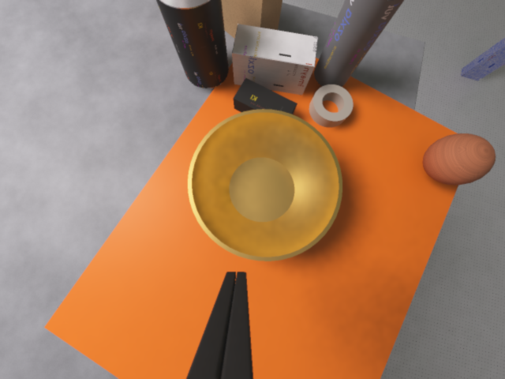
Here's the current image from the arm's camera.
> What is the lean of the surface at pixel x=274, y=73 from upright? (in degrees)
0°
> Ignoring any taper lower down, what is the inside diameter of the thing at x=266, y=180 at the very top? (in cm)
16 cm
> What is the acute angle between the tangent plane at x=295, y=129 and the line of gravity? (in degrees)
23°
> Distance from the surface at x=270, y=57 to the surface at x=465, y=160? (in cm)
26 cm
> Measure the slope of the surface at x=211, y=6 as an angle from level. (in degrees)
90°
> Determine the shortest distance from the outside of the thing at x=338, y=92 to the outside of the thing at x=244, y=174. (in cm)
6 cm
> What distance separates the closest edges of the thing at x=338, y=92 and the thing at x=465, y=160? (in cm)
11 cm
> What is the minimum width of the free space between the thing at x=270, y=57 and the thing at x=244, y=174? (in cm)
7 cm
